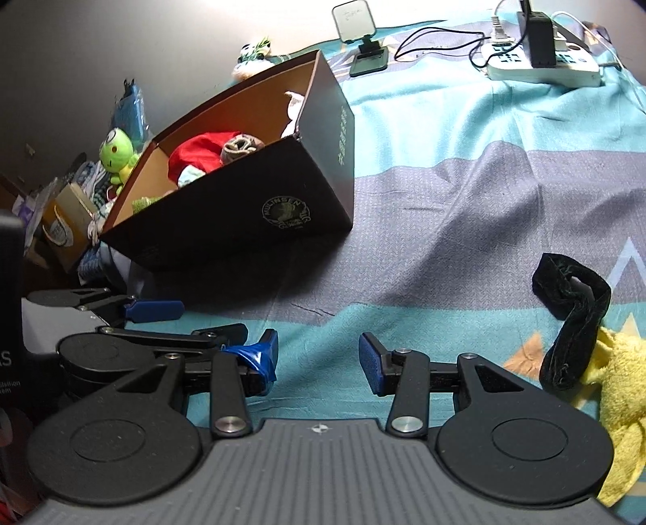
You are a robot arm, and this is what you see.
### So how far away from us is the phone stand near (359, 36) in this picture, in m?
Somewhere near 0.416 m.

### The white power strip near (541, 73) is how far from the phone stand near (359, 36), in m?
Best guess: 0.317 m.

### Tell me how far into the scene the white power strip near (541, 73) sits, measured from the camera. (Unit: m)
I'd estimate 0.236 m.

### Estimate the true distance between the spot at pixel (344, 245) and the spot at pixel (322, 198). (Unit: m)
Roughly 0.049 m in a straight line.

